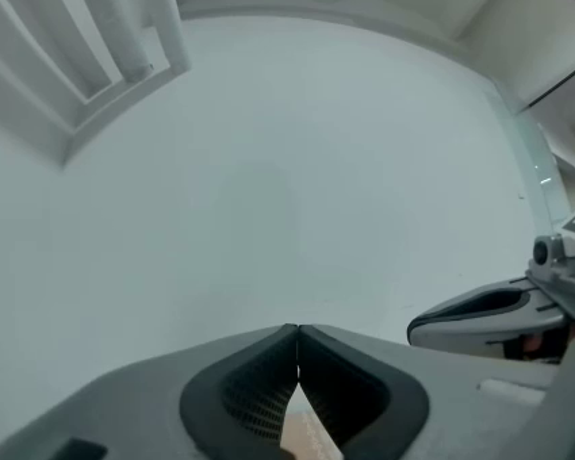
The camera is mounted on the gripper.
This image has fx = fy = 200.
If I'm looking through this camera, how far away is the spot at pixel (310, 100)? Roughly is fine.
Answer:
about 0.71 m
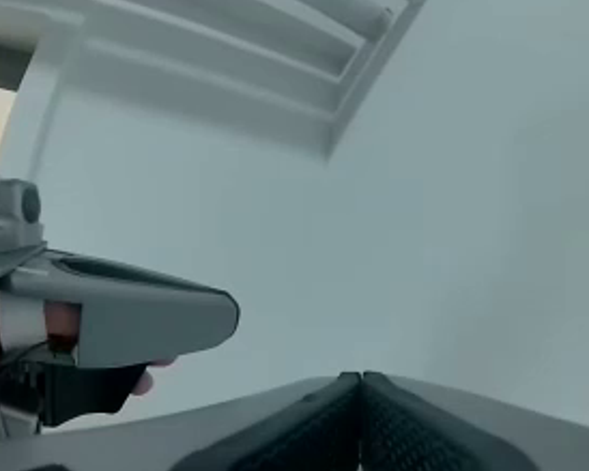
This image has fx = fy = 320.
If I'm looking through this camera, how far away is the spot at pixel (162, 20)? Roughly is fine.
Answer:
about 0.99 m
